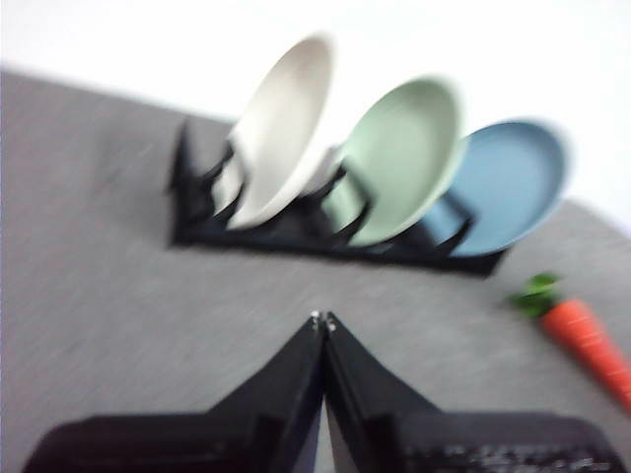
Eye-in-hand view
A straight line from the spot at (541, 237) to the green plate located at (404, 159) would be 37.6 cm long.
The estimated distance from the spot at (333, 227) to the spot at (364, 167) is 9.2 cm.
Comparing the spot at (213, 162) and the green plate located at (404, 159), the smaller distance from the camera belongs to the green plate located at (404, 159).
The z-distance from the camera to the spot at (541, 237) is 75.9 cm.
Between the spot at (364, 167) and the spot at (613, 362), the one closer to the camera is the spot at (613, 362).
Along the camera's viewing axis, the spot at (333, 227) is 52.9 cm out.
Measured in 3D, the distance from the spot at (213, 162) to the spot at (605, 389) is 52.1 cm.
